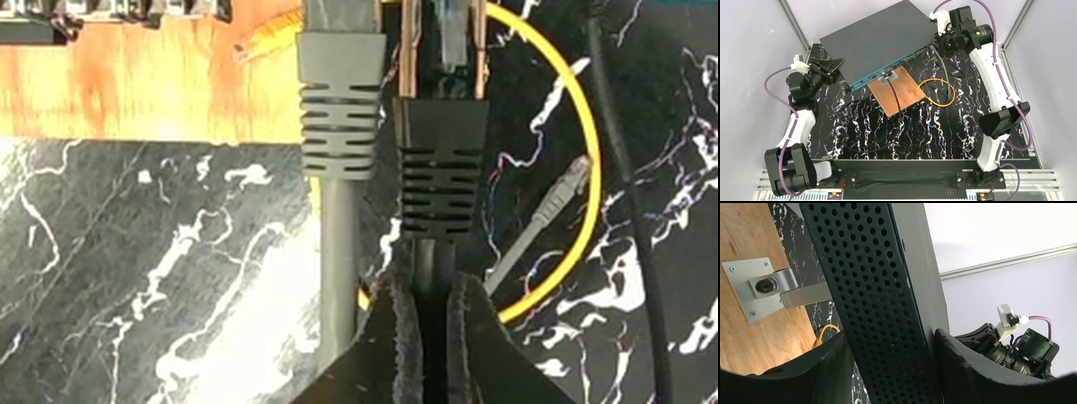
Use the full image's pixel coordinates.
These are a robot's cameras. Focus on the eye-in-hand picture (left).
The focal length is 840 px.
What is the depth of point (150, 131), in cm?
41.3
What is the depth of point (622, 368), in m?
0.46
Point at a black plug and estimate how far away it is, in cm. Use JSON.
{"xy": [443, 154], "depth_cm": 13.1}
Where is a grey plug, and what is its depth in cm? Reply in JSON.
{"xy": [343, 95], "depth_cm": 12.5}
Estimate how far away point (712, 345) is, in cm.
46.5
